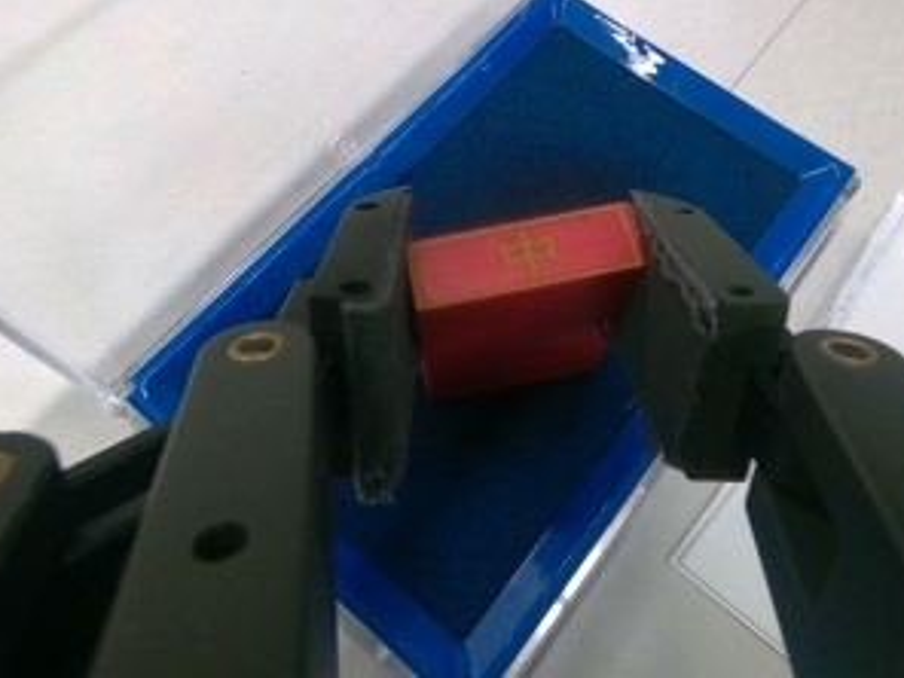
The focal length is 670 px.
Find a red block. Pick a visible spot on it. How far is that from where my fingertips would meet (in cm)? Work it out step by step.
Where the fingertips would meet: pixel (502, 283), depth ≈ 10.8 cm
Red block: pixel (520, 300), depth ≈ 8.4 cm
Forward = object depth - fingertip depth = 8.4 - 10.8 = -2.4 cm
Right of the fingertips ≈ 0.1 cm
Down from the fingertips ≈ 0.3 cm
Distance = √(forward² + right² + down²) = √((-2.4)² + 0.1² + 0.3²) = 2.4 cm
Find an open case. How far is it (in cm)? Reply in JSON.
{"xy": [679, 160], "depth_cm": 14.4}
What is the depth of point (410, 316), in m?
0.086
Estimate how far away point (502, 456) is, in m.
0.119
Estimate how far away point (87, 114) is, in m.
0.161
